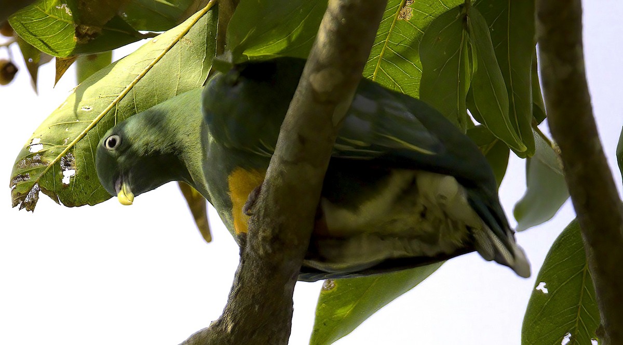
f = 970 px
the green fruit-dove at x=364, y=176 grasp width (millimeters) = 92
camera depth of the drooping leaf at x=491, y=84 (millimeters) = 443
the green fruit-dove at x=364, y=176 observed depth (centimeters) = 42
